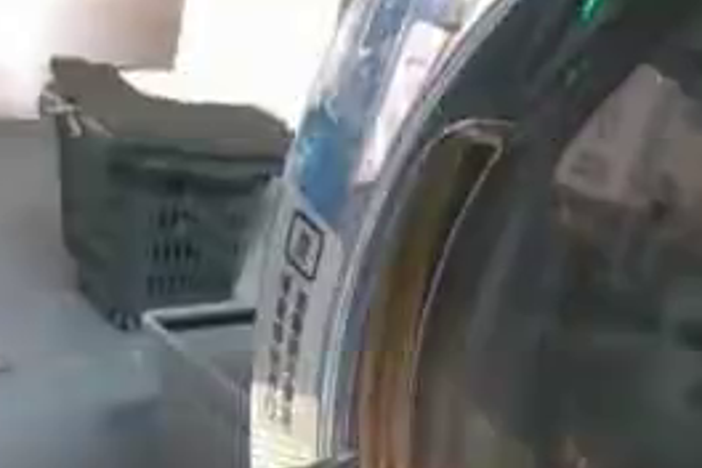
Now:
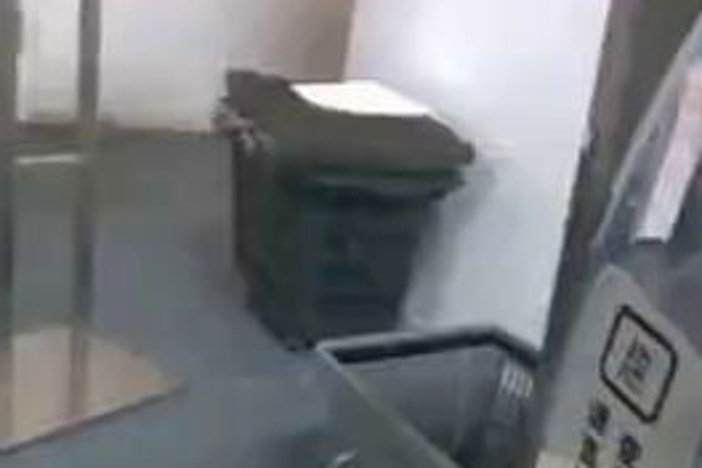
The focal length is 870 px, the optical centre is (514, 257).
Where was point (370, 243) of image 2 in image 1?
[199, 223]
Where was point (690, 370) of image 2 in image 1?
[330, 246]
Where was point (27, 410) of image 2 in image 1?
out of view
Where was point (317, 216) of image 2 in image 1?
[147, 199]
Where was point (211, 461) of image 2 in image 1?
[38, 432]
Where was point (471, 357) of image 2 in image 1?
hidden
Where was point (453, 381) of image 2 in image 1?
hidden
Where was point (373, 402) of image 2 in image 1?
[195, 364]
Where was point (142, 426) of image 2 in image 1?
out of view
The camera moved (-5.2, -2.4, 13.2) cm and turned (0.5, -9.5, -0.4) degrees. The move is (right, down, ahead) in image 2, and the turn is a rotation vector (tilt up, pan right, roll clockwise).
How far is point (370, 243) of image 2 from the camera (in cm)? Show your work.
In image 1: (199, 223)
Lens distortion: small
With the camera's turn undone = (199, 223) rotated by (-0.5, 9.5, 0.4) degrees = (355, 230)
Disparity in x = 355 − 370 = -15 px
Pixels from centre = 355 − 514 = -159 px
Depth = (focal length × move right − pixels from centre × move ahead) ÷ disparity = (870 × (-5.2) − (-159) × 13.2) ÷ (-15) = (-4524 − (-2098.8)) ÷ (-15) = -2425.2 ÷ (-15) = 161.7 cm
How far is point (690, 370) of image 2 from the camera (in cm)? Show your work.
In image 1: (330, 246)
Lens distortion: small
With the camera's turn undone = (330, 246) rotated by (-0.5, 9.5, 0.4) degrees = (477, 253)
Disparity in x = 477 − 690 = -213 px
Pixels from centre = 477 − 514 = -37 px
Depth = (focal length × move right − pixels from centre × move ahead) ÷ disparity = (870 × (-5.2) − (-37) × 13.2) ÷ (-213) = (-4524 − (-488.4)) ÷ (-213) = -4035.6 ÷ (-213) = 18.9 cm
